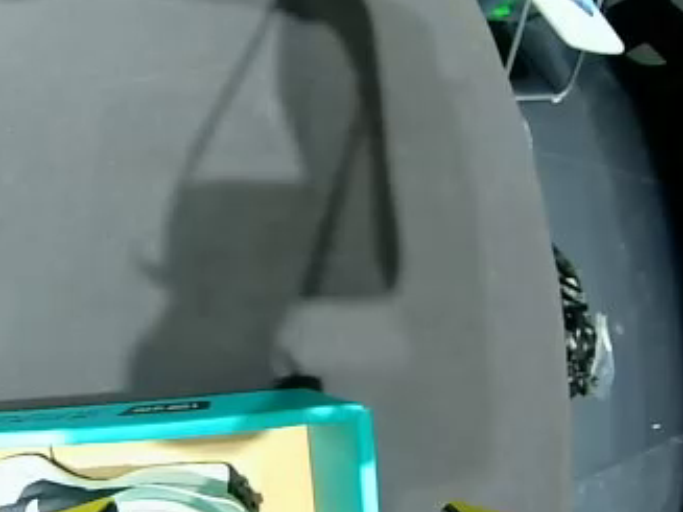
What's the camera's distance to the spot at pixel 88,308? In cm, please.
roughly 31.1cm
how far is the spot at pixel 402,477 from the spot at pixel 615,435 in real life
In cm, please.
roughly 149.3cm
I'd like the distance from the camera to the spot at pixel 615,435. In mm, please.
roughly 1355mm
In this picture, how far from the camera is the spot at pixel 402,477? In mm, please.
roughly 346mm
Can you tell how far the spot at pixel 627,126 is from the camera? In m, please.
roughly 1.769m
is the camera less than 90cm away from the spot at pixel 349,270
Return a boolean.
true
